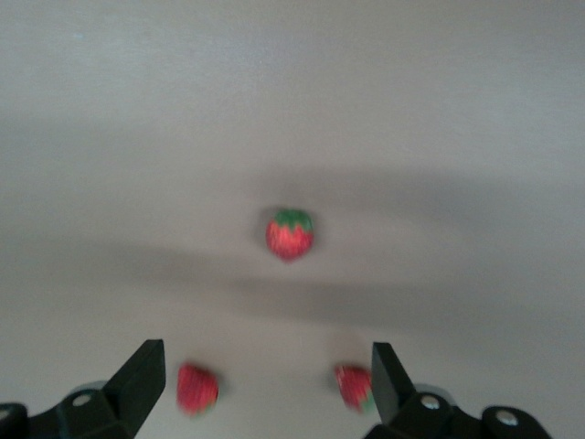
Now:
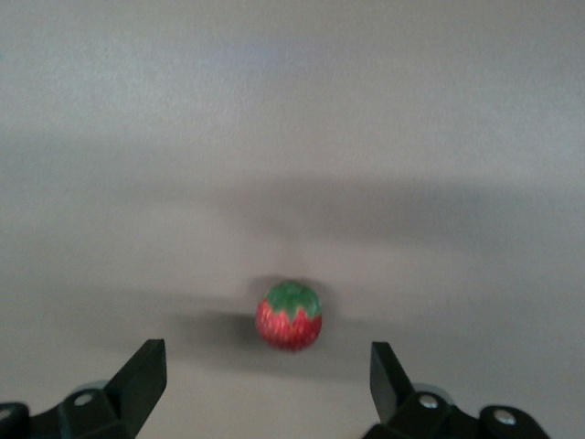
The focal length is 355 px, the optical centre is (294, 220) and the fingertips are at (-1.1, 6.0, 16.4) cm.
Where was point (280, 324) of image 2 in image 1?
[283, 235]
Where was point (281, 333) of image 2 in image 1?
[283, 242]
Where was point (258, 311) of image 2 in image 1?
[267, 229]
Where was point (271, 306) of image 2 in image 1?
[277, 223]
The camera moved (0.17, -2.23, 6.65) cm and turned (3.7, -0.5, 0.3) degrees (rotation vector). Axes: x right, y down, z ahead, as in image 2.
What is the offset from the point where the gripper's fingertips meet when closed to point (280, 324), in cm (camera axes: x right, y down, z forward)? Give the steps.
Same point in image 1: (283, 235)
Lens distortion: small
With the camera's turn undone = (283, 235) rotated by (-3.7, 0.5, -0.3) degrees = (286, 258)
Shift in y = 258 - 324 = -66 px
Pixels from centre = 258 - 220 = 38 px
Depth = (focal length × move down - pixels from centre × move ahead) / shift = (355 × (-2.23) - 38 × 6.65) / (-66) = (-791.65 - 252.7) / (-66) = -1044.35 / (-66) = 15.8 cm
Right of the camera = (x - centre x) × depth / focal length = (280 - 294) × 15.8 / 355 = -0.6 cm
Down from the camera = (y - centre y) × depth / focal length = (324 - 220) × 15.8 / 355 = 4.6 cm
Offset = (right, down, depth) - fingertips = (-0.6, 4.6, 15.8) - (-1.1, 6.0, 16.4) = (0.5, -1.4, -0.6) cm
Between the fingers? maybe
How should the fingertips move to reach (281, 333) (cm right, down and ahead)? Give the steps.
Same point in image 1: (283, 242)
Lens distortion: small
With the camera's turn undone = (283, 242) rotated by (-3.7, 0.5, -0.3) degrees = (286, 265)
Shift in y = 265 - 333 = -68 px
Pixels from centre = 265 - 220 = 45 px
Depth = (focal length × move down - pixels from centre × move ahead) / shift = (355 × (-2.23) - 45 × 6.65) / (-68) = (-791.65 - 299.25) / (-68) = -1090.9 / (-68) = 16.0 cm
Right of the camera = (x - centre x) × depth / focal length = (281 - 294) × 16.0 / 355 = -0.6 cm
Down from the camera = (y - centre y) × depth / focal length = (333 - 220) × 16.0 / 355 = 5.1 cm
Offset = (right, down, depth) - fingertips = (-0.6, 5.1, 16.0) - (-1.1, 6.0, 16.4) = (0.5, -0.9, -0.4) cm
Between the fingers? yes
